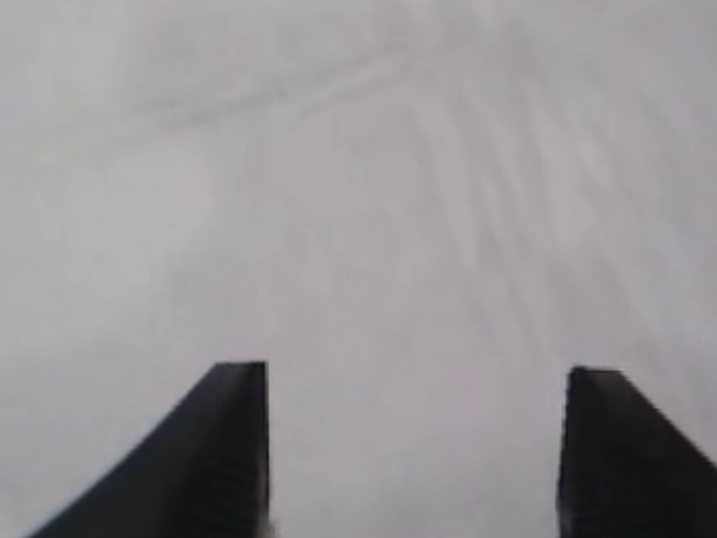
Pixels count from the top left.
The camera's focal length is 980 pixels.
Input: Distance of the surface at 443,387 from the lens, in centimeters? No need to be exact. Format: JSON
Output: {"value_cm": 21}
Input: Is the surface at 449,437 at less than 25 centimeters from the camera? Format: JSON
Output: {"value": true}
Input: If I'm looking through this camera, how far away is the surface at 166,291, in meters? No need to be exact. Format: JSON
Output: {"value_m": 0.21}
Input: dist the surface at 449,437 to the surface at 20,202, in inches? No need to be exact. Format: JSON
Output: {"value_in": 4}
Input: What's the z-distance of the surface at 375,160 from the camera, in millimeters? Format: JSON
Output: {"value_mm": 226}
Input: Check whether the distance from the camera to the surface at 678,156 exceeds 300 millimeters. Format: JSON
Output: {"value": false}
